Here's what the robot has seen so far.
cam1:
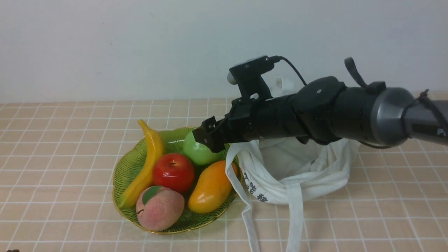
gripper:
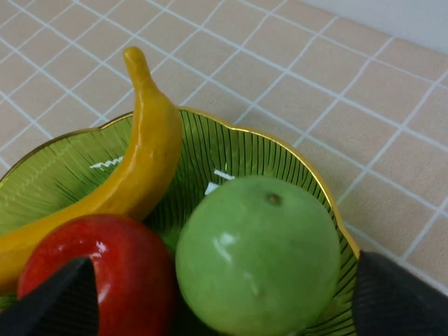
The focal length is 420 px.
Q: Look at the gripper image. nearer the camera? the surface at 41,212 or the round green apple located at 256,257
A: The round green apple located at 256,257
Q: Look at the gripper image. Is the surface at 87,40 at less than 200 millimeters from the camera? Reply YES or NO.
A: NO
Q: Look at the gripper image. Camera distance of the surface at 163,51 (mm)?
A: Approximately 406 millimeters
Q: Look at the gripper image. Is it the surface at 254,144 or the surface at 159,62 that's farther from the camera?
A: The surface at 159,62
